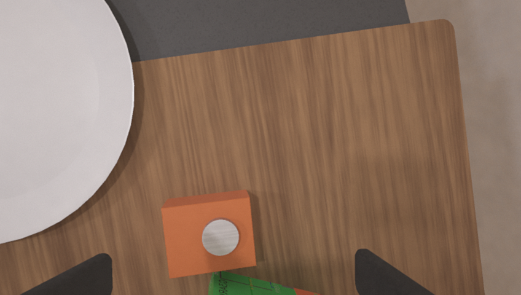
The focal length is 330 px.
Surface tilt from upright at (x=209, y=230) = 89°
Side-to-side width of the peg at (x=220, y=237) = 3 cm
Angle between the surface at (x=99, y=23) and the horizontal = 27°
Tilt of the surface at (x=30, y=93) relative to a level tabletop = 0°
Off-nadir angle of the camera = 8°
